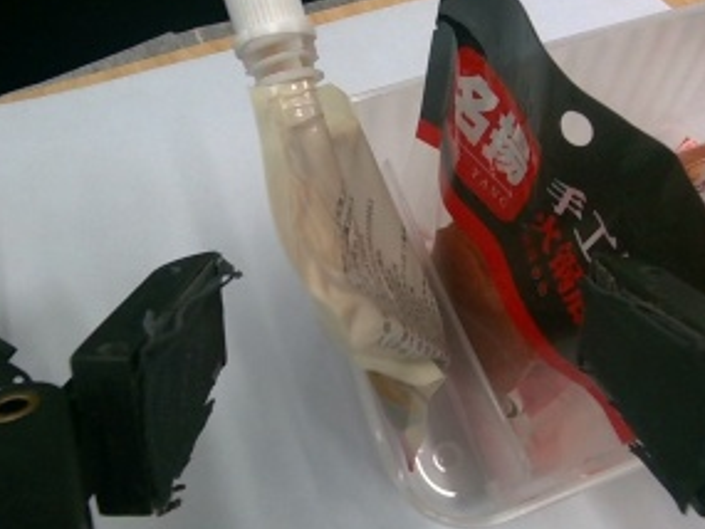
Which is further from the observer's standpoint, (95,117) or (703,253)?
(95,117)

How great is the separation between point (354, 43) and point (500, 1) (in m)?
0.25

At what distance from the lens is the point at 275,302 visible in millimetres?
257

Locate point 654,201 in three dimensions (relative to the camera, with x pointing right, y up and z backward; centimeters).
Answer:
(5.8, 1.2, -10.3)

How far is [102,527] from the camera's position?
213mm

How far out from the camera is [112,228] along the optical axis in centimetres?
28.3

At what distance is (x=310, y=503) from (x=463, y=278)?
112 millimetres

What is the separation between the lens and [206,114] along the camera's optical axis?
0.32 meters

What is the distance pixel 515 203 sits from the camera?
145 millimetres

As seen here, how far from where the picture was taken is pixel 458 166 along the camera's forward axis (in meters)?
0.16

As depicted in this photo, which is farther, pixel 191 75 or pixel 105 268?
pixel 191 75

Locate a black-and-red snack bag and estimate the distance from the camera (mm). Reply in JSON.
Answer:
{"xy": [525, 171], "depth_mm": 136}

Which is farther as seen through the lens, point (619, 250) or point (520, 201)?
point (520, 201)

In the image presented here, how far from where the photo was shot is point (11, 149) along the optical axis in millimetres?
316

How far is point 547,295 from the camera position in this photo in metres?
0.14

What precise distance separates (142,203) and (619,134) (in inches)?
9.82

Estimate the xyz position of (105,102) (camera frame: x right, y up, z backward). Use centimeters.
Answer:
(-15.3, 10.1, -33.2)

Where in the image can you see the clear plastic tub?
(478, 480)

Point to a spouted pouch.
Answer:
(335, 231)

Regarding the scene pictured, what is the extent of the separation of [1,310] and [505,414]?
24.1 centimetres
